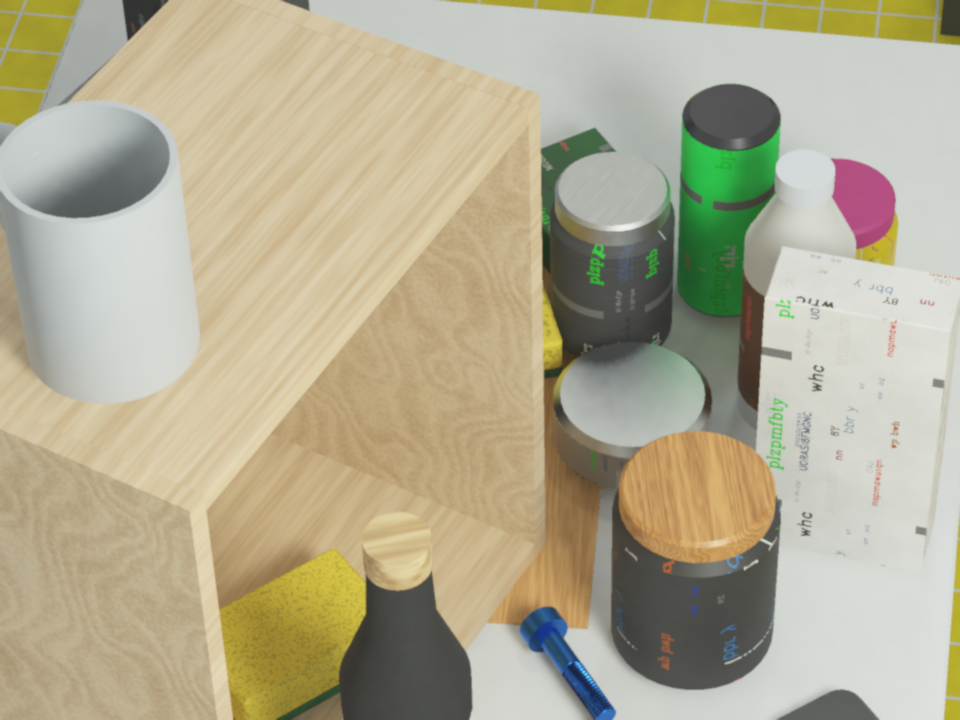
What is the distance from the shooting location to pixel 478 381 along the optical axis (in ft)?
5.18

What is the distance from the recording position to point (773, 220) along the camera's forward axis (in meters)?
1.62

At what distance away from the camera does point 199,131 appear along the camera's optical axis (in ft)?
4.67

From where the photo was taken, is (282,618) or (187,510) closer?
(187,510)

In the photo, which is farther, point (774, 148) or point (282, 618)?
point (774, 148)

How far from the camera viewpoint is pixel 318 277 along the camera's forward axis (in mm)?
1355

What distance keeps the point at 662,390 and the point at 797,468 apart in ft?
0.35

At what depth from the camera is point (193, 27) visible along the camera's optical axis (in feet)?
4.83

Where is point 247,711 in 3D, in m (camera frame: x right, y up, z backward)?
(-0.113, -0.171, -1.540)

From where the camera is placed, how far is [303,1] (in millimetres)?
1729

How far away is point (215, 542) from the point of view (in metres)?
1.65

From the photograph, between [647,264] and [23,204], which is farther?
[647,264]

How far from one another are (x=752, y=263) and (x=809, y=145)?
0.26 m

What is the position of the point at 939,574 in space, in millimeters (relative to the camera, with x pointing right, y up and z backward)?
(238, -111, -1640)

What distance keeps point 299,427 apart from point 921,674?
354 millimetres

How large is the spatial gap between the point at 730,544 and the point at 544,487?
14.4cm

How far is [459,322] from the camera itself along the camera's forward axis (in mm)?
1555
